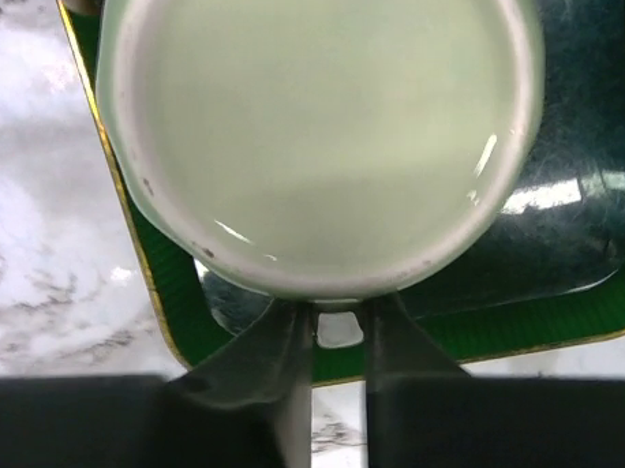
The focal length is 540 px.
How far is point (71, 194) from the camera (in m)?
0.195
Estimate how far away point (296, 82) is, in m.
0.094
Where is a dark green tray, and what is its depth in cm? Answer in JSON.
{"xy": [614, 307], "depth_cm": 19.2}
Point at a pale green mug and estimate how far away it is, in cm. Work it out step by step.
Location: (321, 88)
Endpoints: (96, 96), (542, 96)
Span in pixels = 542 - 96 = 446 px
Actual span ≈ 8.1 cm
Depth = focal length × actual span / span in pixels = 540 × 8.1 / 446 = 9.8 cm
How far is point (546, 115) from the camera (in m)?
0.184
